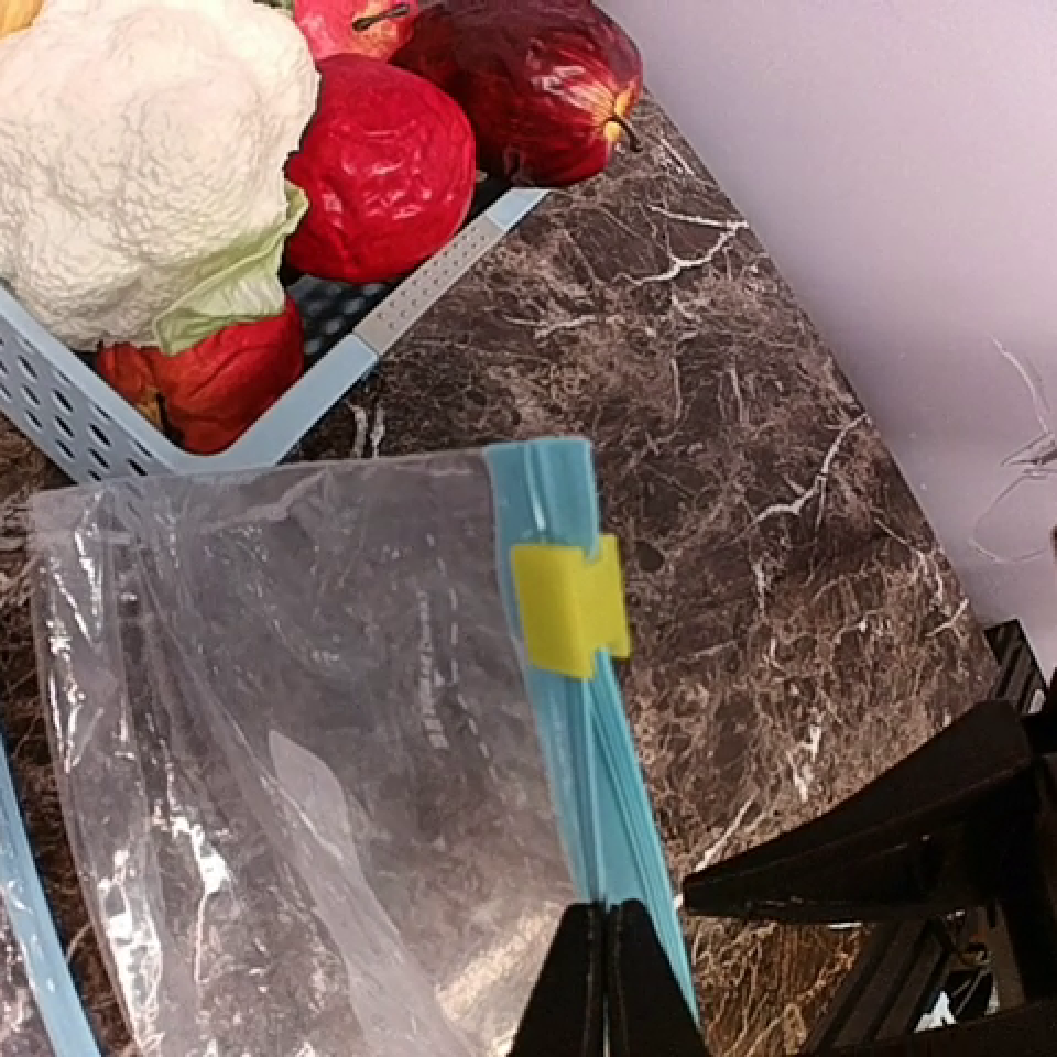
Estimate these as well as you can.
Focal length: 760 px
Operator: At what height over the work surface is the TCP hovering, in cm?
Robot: about 15.7 cm
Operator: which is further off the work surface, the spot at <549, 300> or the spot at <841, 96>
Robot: the spot at <841, 96>
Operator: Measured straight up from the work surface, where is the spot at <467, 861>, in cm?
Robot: about 0.0 cm
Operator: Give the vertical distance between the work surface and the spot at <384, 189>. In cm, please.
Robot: about 10.8 cm
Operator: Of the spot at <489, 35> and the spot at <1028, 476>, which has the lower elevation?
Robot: the spot at <1028, 476>
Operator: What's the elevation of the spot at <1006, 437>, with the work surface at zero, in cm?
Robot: about 6.8 cm
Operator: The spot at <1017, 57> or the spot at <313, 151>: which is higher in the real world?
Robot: the spot at <1017, 57>
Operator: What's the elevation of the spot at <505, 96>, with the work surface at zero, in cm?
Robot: about 12.2 cm
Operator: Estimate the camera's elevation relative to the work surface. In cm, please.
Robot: about 24.3 cm
